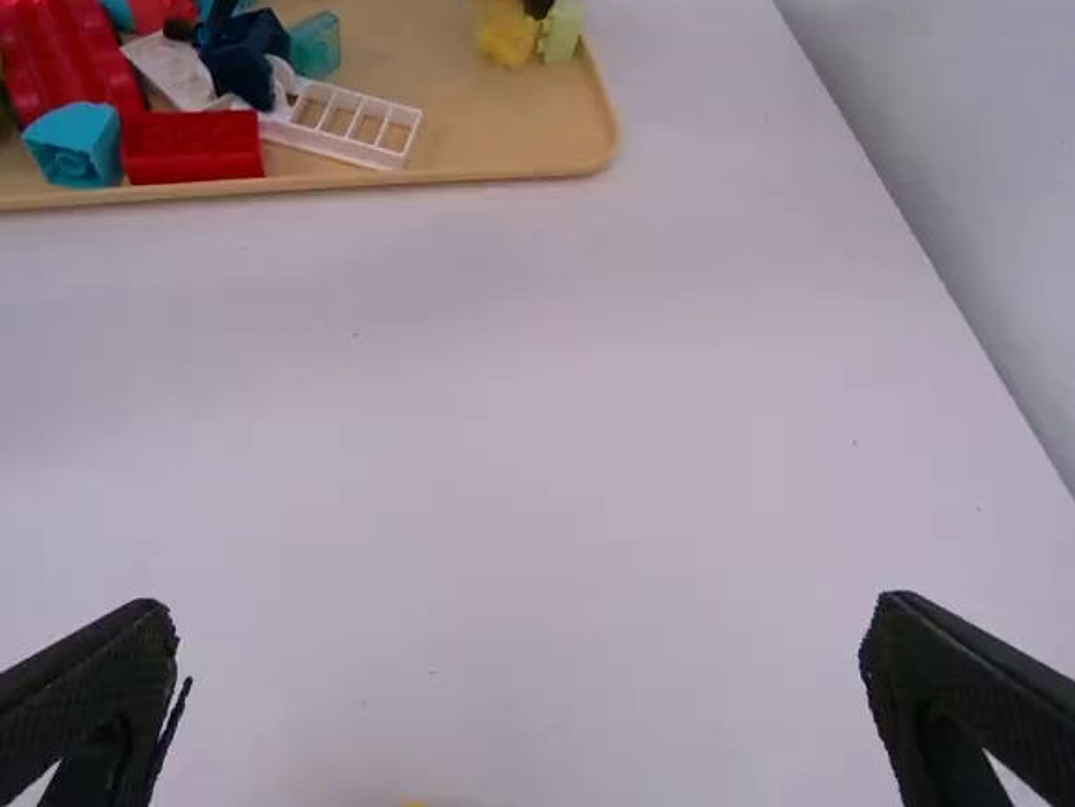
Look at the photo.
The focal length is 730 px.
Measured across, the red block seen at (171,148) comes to 3 centimeters.
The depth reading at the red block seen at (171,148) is 35 centimeters.
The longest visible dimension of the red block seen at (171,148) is 6 centimeters.
